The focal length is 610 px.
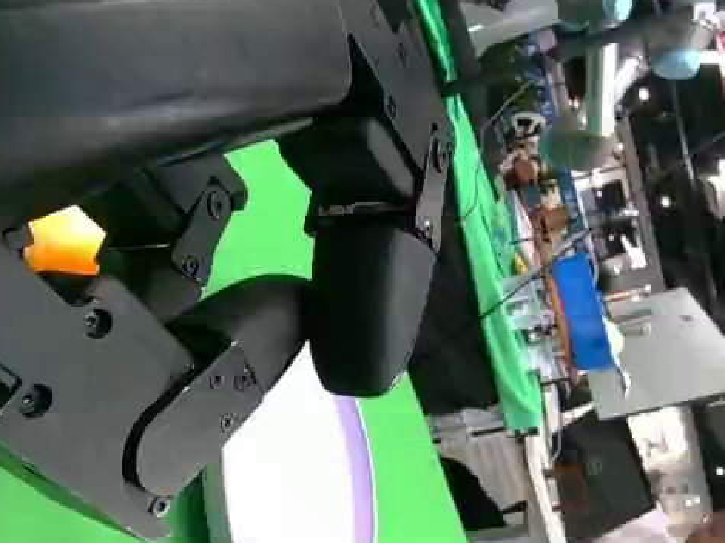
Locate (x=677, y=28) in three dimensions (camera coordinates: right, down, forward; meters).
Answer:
(0.854, -0.661, 1.625)

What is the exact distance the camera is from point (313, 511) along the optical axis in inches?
15.45

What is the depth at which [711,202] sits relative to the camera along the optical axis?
18.529 ft

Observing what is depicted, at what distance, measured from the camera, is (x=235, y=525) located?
12.18 inches

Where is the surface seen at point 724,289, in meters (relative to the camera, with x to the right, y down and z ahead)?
(3.455, 0.170, 5.762)

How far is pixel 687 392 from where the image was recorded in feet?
4.421

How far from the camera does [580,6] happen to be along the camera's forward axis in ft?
5.004

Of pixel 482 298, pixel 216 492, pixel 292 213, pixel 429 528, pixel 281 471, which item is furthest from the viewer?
pixel 482 298

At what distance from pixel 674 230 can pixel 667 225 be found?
85 millimetres

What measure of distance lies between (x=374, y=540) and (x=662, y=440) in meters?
5.347

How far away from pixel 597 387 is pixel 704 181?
5095 mm

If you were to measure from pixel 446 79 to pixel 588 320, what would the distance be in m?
0.529

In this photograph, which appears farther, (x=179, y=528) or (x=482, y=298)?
(x=482, y=298)

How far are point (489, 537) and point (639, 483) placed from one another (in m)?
0.343

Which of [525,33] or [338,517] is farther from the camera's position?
[525,33]

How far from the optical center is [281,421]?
0.384 metres

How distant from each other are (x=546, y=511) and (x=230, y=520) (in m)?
1.099

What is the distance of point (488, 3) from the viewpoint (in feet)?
5.367

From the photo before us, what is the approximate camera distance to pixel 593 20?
152.8cm

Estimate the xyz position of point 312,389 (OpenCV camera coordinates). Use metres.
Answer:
(-0.035, 0.084, 0.431)

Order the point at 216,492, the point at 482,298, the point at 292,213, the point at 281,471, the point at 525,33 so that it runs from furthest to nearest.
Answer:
the point at 525,33 → the point at 482,298 → the point at 292,213 → the point at 281,471 → the point at 216,492

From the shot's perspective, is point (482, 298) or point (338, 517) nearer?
point (338, 517)

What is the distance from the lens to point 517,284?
1.129 meters
